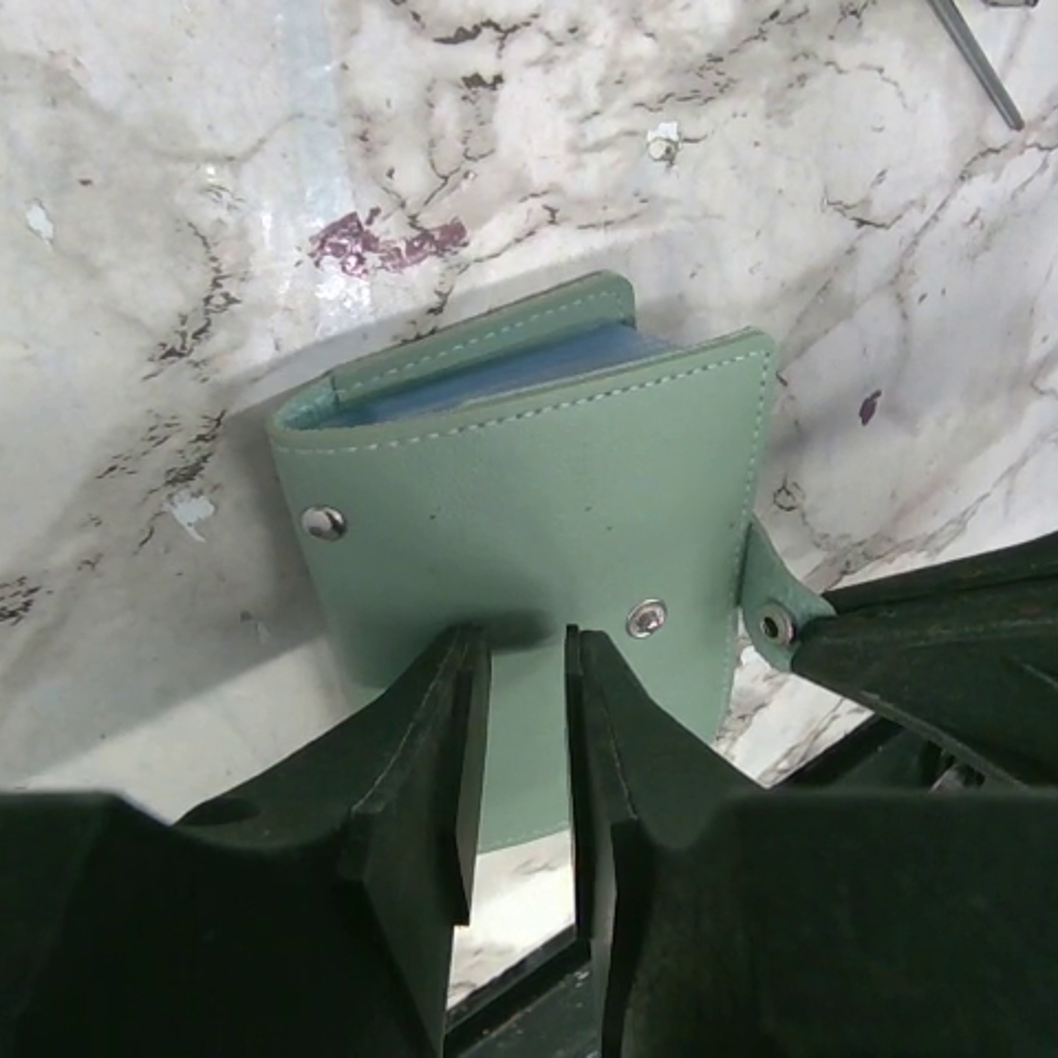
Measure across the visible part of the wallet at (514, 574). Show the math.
Physical size: about 8.1 cm
Opposite edges: (329, 642), (753, 487)
Apparent size = sqrt((753 - 329)^2 + (642 - 487)^2) = 451 px
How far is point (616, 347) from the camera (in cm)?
14.7
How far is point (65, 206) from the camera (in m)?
0.104
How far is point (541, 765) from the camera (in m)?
0.175
